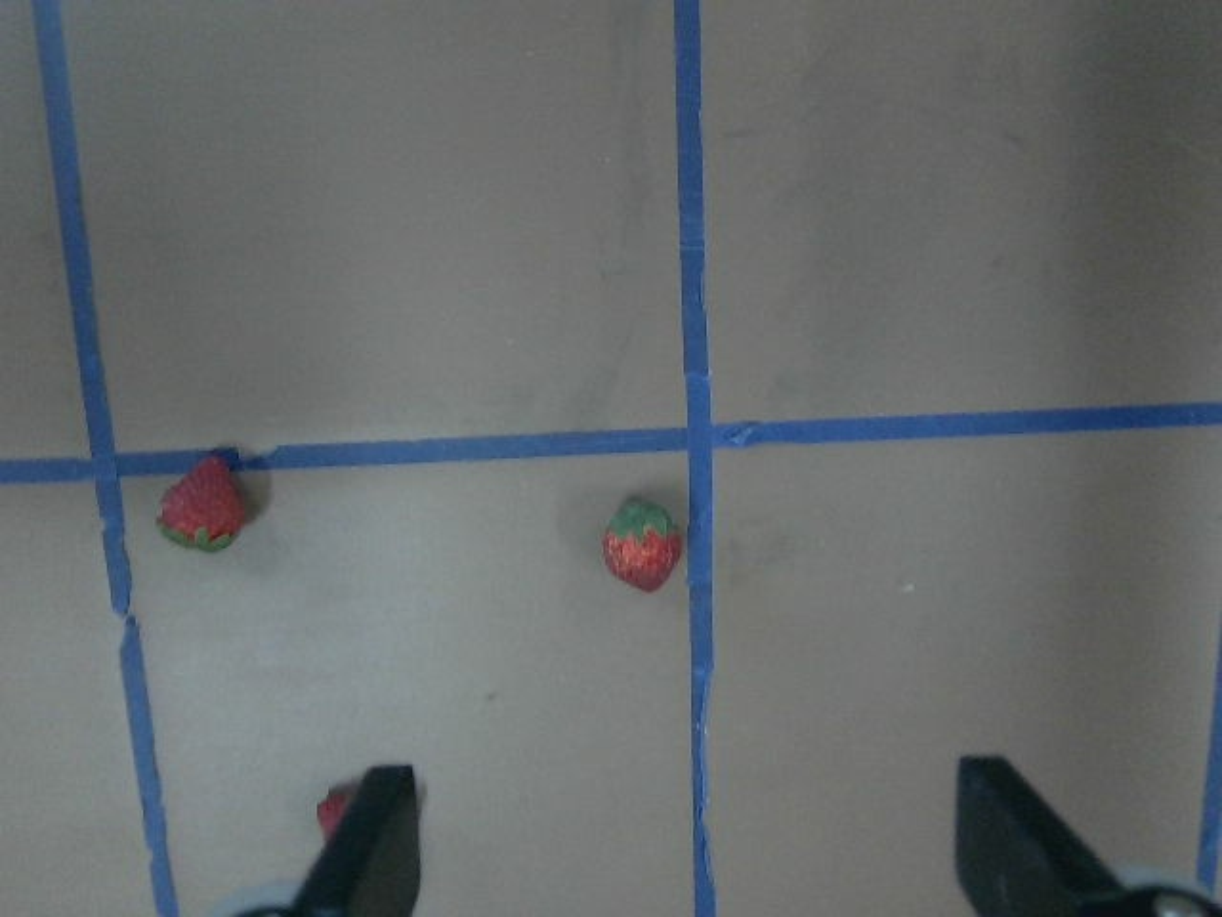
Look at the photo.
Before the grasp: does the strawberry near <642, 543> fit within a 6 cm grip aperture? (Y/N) Y
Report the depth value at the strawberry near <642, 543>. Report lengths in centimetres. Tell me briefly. Estimated at 34.4 cm.
